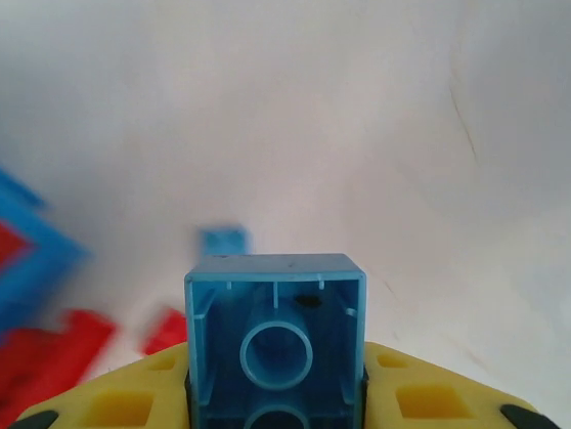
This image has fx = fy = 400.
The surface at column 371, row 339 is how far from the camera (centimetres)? 27.0 centimetres
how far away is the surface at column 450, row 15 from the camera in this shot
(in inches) 14.1 inches
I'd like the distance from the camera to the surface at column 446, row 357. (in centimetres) 27.1 centimetres
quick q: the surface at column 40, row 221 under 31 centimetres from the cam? yes
